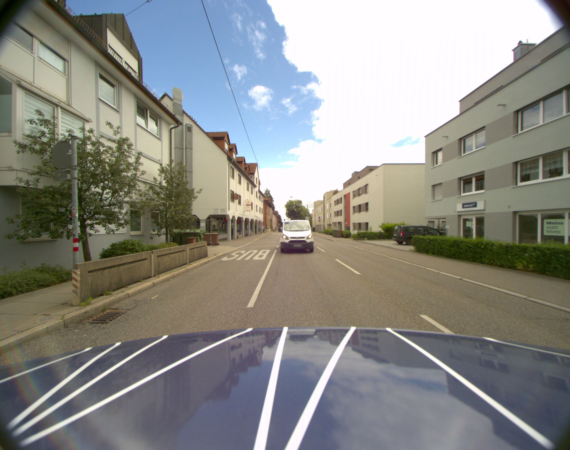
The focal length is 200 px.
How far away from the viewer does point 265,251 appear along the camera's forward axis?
44.7 ft

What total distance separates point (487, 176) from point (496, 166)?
64 centimetres

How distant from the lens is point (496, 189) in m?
11.7

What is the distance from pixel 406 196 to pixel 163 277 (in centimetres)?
2718

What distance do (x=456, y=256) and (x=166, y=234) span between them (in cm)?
1567

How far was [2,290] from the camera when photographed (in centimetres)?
413

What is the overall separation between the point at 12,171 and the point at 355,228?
119 feet

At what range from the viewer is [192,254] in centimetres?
864

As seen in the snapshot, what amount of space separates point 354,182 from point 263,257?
3457 centimetres

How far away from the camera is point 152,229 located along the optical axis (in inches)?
457

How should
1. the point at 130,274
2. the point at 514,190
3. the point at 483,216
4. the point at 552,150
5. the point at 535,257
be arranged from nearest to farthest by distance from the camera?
the point at 130,274 → the point at 535,257 → the point at 552,150 → the point at 514,190 → the point at 483,216

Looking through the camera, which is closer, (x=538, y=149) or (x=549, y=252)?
(x=549, y=252)

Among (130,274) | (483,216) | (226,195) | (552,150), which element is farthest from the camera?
(226,195)

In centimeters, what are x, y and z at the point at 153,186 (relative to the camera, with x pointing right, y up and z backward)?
(-761, 232, -1147)

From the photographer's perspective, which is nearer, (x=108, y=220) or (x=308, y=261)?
(x=108, y=220)

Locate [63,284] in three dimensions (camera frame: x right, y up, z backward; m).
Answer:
(-5.98, -1.54, -5.38)

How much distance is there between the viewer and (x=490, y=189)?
1200 centimetres

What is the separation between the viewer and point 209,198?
21447 mm

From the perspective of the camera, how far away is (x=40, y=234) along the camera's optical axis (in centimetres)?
545

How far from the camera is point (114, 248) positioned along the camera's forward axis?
24.0ft

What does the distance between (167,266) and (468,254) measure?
459 inches

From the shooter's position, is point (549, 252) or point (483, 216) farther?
point (483, 216)

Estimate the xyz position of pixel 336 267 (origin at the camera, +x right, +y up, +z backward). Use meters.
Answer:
(2.03, -1.64, -8.13)
